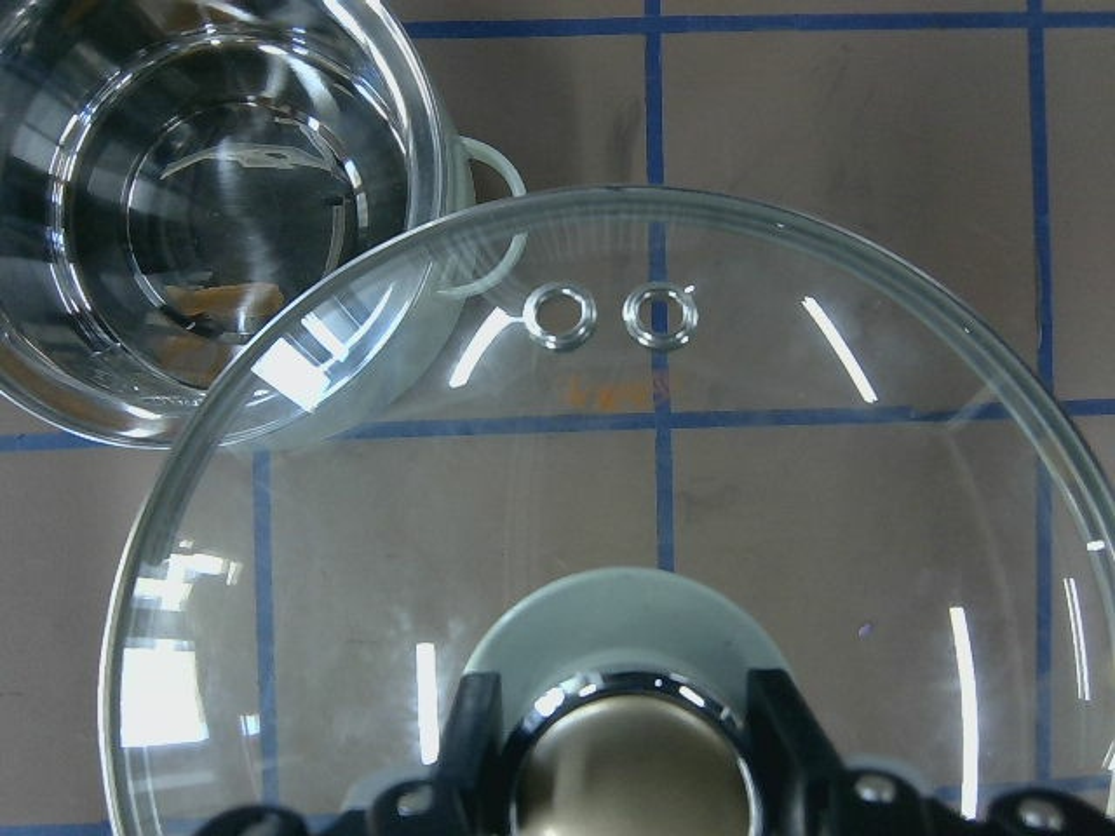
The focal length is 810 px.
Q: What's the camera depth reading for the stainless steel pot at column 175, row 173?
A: 430 millimeters.
